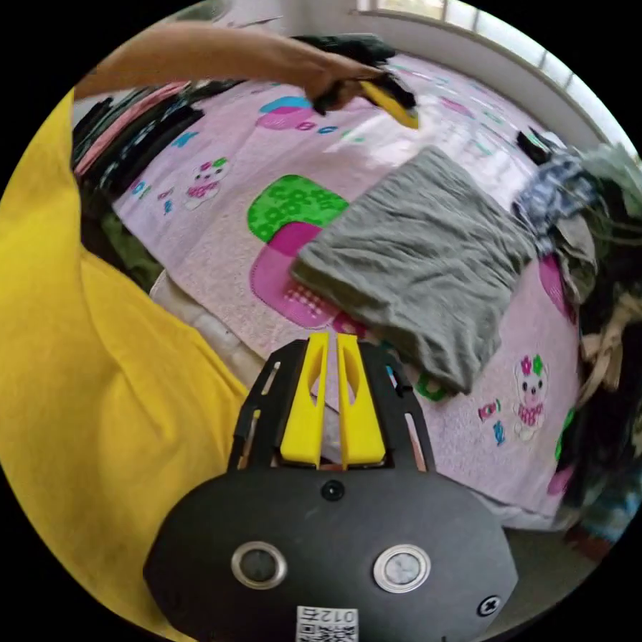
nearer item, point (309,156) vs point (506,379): point (506,379)
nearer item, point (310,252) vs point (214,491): point (214,491)
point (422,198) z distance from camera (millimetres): 249
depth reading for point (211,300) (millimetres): 254
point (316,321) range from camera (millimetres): 239
